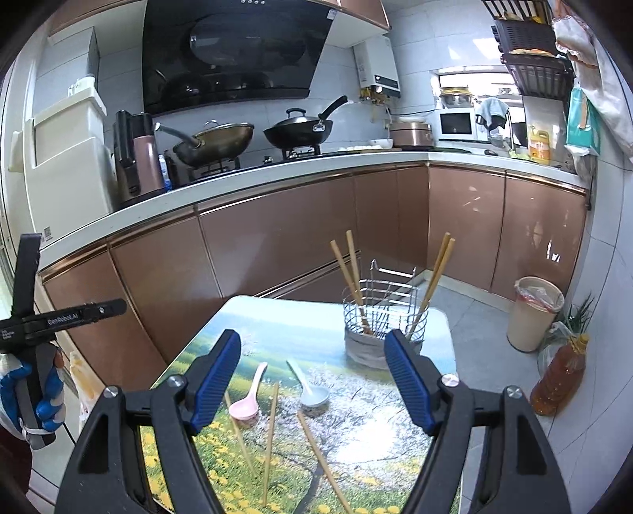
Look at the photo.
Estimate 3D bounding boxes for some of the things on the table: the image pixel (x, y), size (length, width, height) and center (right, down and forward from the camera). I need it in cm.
pink spoon: [246, 409], [12.7, 4.3, 2.7], [-10.7, 23.7, 36.7] cm

